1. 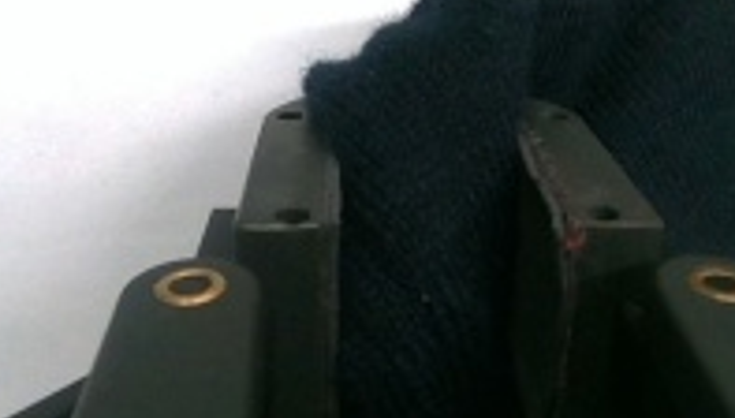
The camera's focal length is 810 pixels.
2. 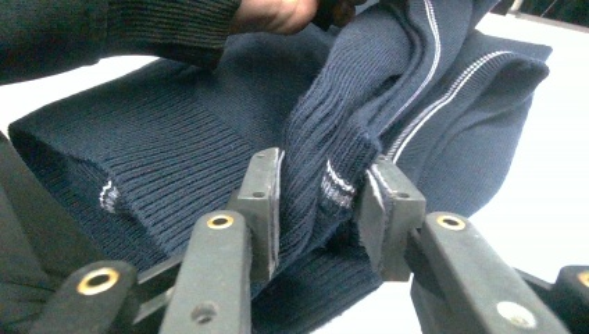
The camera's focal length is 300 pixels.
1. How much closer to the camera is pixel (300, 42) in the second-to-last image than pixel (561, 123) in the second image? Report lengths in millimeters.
113mm
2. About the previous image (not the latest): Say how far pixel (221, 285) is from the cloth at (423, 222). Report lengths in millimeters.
25mm
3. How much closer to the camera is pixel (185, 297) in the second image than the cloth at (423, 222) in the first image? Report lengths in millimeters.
40mm
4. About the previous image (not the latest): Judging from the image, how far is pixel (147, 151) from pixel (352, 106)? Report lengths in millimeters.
34mm
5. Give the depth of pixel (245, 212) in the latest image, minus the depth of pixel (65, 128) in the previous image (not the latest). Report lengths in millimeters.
-35mm
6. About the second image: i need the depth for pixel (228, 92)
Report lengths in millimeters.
193mm
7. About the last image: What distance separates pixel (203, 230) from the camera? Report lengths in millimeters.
67mm
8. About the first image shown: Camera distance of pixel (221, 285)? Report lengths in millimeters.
74mm
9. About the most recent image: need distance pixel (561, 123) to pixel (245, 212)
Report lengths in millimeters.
281mm
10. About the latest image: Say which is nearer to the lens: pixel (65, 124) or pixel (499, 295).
pixel (499, 295)
